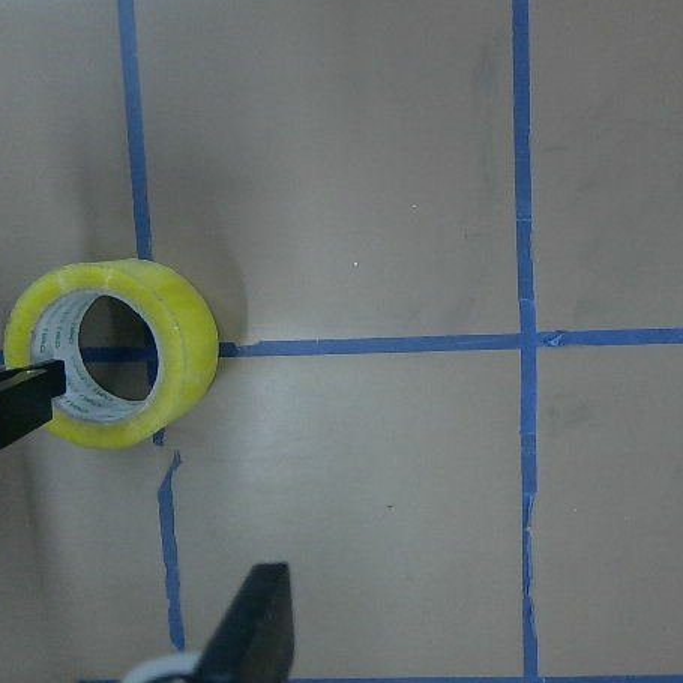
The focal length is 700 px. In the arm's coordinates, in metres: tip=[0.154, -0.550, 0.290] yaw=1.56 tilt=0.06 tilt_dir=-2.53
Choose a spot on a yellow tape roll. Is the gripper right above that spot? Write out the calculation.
Yellow tape roll: at (95, 419)
Spot straight below the gripper: (482, 381)
Gap right in the image: about -0.236 m
Gap up in the image: about -0.013 m
Image right, in the arm's axes = (cos(yaw), sin(yaw)) = (cos(1.56), sin(1.56)) = (0.011, 1.000)
Image up, in the arm's axes = (-sin(yaw), cos(yaw)) = (-1.000, 0.011)
Move = gap right * image right + gap up * image up = -0.236 * (0.011, 1.000) + (-0.013) * (-1.000, 0.011) = (0.010, -0.236) m
New position = tip + move = (0.154, -0.550) + (0.010, -0.236) = (0.164, -0.786) m
Length of the move = sqrt(0.010^2 + (-0.236)^2) = 0.236 m
Lined up (within 0.02 m)? 0.236 >= 0.02, so no
